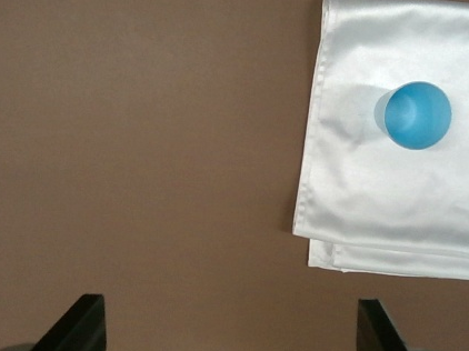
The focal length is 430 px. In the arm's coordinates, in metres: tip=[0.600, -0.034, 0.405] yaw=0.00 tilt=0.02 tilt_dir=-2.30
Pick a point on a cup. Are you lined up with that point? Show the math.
Cup: pixel (412, 112)
Where the gripper would land: (256, 171)
Gap right in the image ≈ 0.174 m
Gap up in the image ≈ 0.075 m
Image right, in the arm's axes = (cos(yaw), sin(yaw)) = (cos(0.00), sin(0.00)) = (1.000, 0.000)
Image up, in the arm's axes = (-sin(yaw), cos(yaw)) = (0.000, 1.000)
Move = gap right × image right + gap up × image up = 0.174 × (1.000, 0.000) + 0.075 × (0.000, 1.000) = (0.174, 0.075) m
New position = tip + move = (0.600, -0.034) + (0.174, 0.075) = (0.774, 0.041) m
Distance to move = √(0.174² + 0.075²) = 0.189 m
Lined up (within 0.02 m)? 0.189 ≥ 0.02, so no
